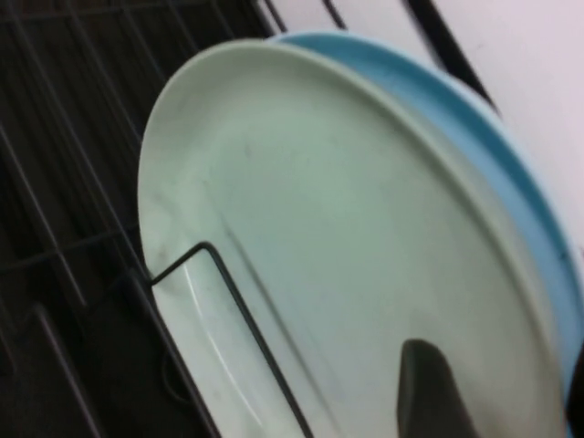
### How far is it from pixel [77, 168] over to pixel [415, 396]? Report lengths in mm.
~277 millimeters

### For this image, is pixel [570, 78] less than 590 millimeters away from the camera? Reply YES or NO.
YES

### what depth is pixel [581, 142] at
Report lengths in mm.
~267 millimeters

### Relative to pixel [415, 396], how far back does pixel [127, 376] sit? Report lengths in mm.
~201 millimeters

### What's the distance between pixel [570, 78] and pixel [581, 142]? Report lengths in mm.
~32 millimeters

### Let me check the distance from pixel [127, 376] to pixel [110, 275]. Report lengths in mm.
~55 millimeters

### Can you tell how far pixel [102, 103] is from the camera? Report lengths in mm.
~343 millimeters

